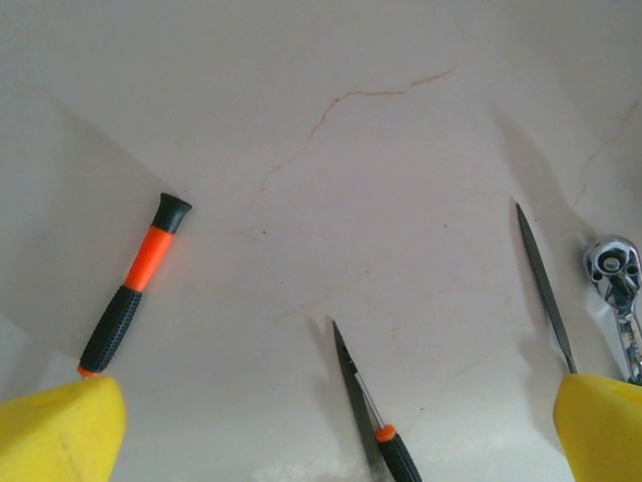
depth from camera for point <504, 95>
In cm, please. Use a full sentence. The range from the camera to point <504, 95> is 24.3 cm.
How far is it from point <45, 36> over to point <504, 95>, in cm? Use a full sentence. A string stretched from point <45, 36> to point <504, 95> would measure 24.2 cm.
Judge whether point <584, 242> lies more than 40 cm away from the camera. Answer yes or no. no
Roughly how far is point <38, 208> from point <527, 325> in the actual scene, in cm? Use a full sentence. As the crow flies, point <38, 208> to point <527, 325> is 26.6 cm.
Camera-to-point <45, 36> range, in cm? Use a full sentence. The picture puts point <45, 36> at a depth of 20.8 cm.
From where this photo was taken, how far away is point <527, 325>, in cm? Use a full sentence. Point <527, 325> sits 24.5 cm from the camera.
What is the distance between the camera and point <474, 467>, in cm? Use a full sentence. Relative to the camera, point <474, 467> sits at a depth of 24.0 cm.
